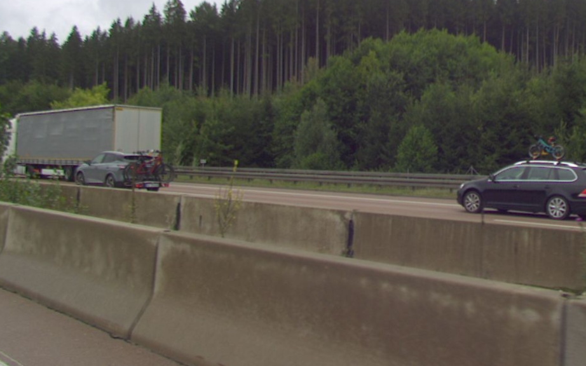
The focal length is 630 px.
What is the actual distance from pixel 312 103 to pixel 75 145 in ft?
93.7

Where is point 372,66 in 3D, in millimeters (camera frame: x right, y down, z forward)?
(7675, -10881, 60143)

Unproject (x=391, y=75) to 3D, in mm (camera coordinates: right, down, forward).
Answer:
(9480, -10030, 60269)

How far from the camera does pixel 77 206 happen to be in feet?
38.8

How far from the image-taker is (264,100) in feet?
252

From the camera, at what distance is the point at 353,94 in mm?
59760

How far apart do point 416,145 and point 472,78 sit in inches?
803

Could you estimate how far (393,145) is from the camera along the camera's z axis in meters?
47.0

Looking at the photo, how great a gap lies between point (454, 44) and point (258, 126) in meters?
23.0

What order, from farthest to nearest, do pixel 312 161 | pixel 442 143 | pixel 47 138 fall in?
pixel 312 161 > pixel 442 143 > pixel 47 138

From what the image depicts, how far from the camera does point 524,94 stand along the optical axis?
134ft

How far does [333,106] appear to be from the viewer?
58.7m

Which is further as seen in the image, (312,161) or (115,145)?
(312,161)

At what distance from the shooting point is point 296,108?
6085 cm

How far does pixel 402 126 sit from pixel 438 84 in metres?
9.14

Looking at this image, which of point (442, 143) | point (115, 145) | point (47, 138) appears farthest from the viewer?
point (442, 143)

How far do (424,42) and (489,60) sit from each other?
22.7 feet

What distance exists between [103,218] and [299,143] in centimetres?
4616

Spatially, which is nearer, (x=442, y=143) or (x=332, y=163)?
(x=442, y=143)

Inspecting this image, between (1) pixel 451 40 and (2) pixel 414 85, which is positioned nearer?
(2) pixel 414 85

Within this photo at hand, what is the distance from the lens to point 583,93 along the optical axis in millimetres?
38574

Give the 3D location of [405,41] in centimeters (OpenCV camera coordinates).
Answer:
(1173, -1441, 6484)

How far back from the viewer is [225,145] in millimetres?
69106
